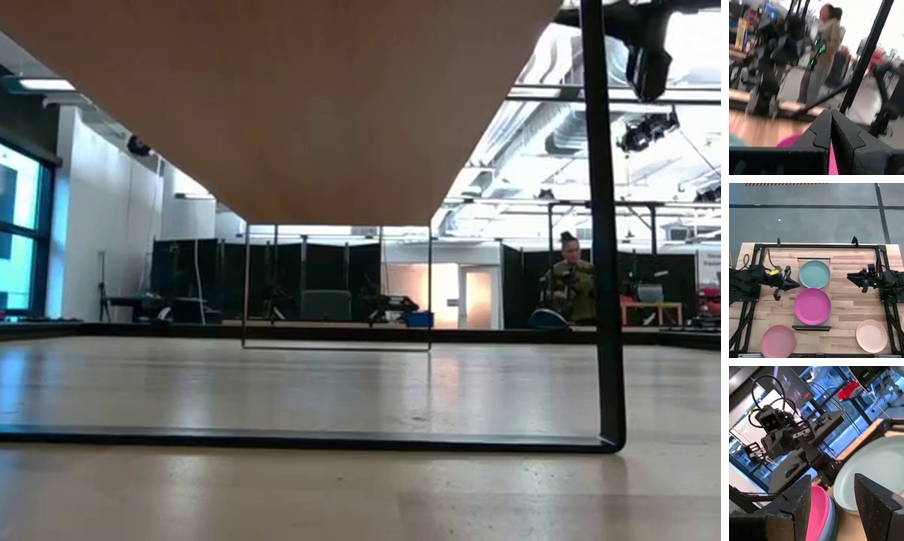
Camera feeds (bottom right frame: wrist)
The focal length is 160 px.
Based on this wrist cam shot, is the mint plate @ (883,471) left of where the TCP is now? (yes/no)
No
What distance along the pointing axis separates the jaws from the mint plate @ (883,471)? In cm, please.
Still 18 cm.
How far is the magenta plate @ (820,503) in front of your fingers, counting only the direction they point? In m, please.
Around 0.17 m forward.
